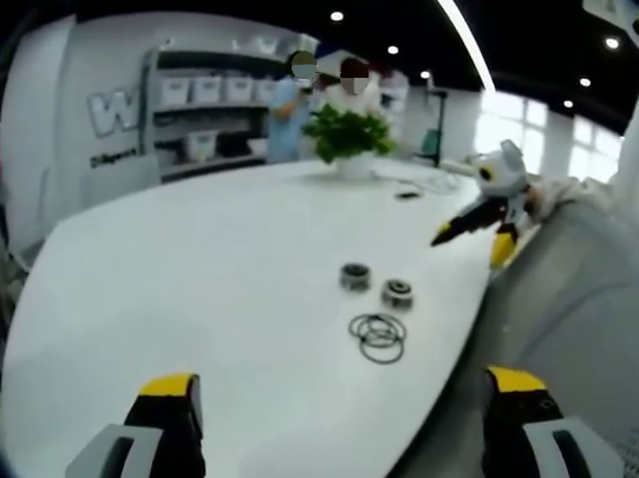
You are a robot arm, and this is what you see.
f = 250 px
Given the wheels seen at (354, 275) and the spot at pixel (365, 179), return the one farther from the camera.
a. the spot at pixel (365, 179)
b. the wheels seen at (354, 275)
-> a.
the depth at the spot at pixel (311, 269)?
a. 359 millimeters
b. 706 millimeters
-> a.
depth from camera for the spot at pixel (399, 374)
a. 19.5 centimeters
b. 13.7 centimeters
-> a.
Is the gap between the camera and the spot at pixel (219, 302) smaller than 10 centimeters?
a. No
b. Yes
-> a.
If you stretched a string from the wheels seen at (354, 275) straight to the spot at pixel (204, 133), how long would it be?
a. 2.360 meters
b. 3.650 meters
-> a.
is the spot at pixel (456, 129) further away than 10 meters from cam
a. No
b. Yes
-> a.
